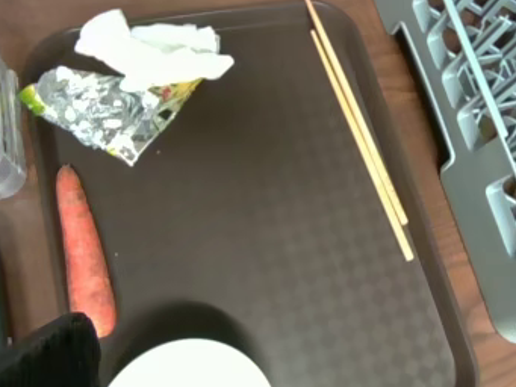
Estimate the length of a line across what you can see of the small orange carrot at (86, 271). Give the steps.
Actual span ≈ 12.9 cm
Edges: (69, 167), (97, 332)
Span in the image = √((97 − 69)² + (332 − 167)²) = 167 px
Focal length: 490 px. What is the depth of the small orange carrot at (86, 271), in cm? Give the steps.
Depth = focal length × actual span ÷ span in the image = 490 × 12.9 ÷ 167 = 37.9 cm
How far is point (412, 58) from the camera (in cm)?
51.1
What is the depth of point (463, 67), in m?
0.429
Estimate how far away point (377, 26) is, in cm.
51.5
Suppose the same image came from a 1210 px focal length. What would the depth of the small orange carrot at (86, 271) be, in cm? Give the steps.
Depth = focal length × actual span ÷ span in the image = 1210 × 12.9 ÷ 167 = 93.5 cm
